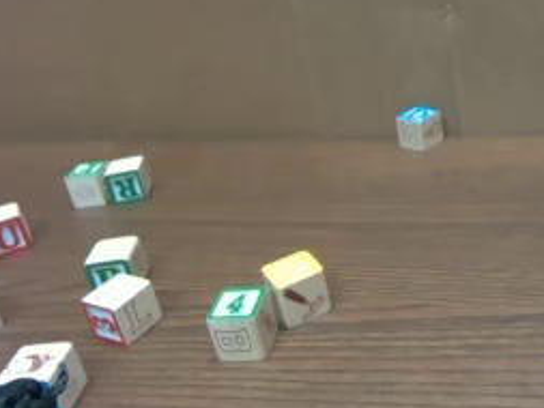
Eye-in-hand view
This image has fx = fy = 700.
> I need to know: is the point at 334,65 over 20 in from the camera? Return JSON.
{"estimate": true}
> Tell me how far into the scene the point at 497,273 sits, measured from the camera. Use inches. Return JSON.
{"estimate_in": 16.9}
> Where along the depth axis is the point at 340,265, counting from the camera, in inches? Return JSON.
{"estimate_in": 19.0}
